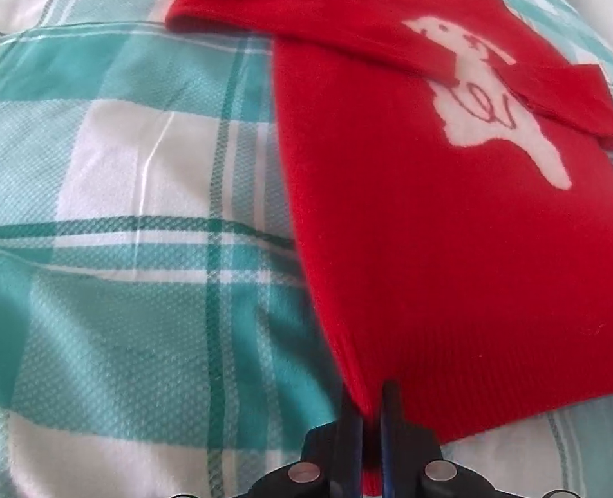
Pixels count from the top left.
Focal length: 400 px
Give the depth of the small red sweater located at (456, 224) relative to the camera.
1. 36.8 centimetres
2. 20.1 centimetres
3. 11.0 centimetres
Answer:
2. 20.1 centimetres
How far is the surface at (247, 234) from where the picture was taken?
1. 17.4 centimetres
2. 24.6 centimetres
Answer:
1. 17.4 centimetres
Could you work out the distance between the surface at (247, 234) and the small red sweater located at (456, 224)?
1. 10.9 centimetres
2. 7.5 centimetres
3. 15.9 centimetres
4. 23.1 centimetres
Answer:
1. 10.9 centimetres
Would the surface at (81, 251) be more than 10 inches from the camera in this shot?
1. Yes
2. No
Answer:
2. No
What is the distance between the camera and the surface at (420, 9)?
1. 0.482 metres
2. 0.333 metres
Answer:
2. 0.333 metres
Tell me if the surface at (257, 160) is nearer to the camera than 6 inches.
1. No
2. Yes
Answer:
1. No
